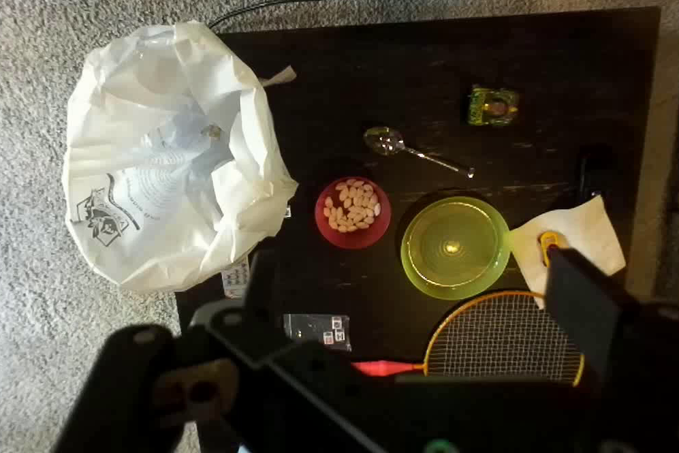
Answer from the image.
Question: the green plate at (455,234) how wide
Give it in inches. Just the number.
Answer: 7.4

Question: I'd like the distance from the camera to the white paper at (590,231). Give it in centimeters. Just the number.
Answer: 84.7

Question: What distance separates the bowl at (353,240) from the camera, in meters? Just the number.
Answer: 0.850

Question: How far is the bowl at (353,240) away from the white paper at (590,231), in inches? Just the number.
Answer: 15.8

